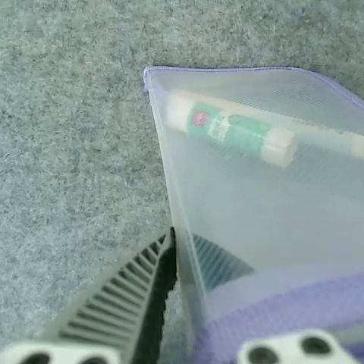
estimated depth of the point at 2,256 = 25 centimetres
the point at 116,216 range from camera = 25 centimetres
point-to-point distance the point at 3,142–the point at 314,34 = 24 centimetres
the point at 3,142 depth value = 25 centimetres
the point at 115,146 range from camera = 25 centimetres
